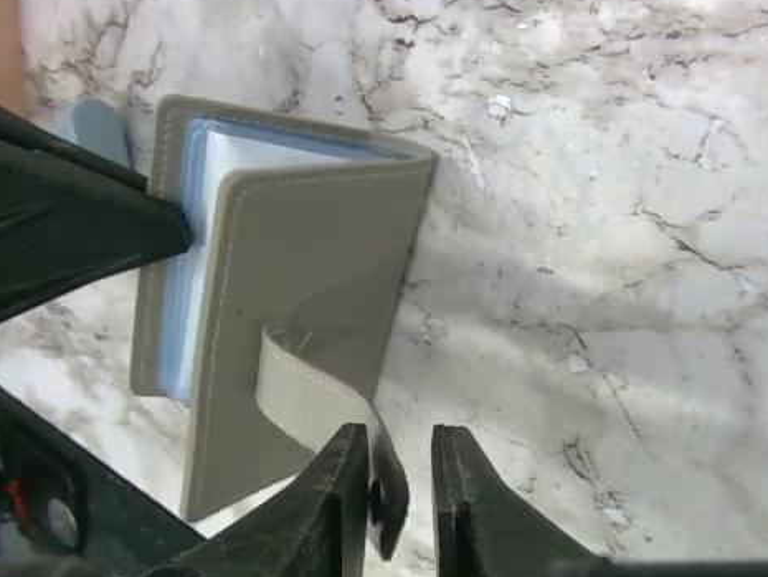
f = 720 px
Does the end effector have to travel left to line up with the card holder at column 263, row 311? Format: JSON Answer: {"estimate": true}
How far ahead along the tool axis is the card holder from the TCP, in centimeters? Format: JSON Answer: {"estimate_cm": 4.4}
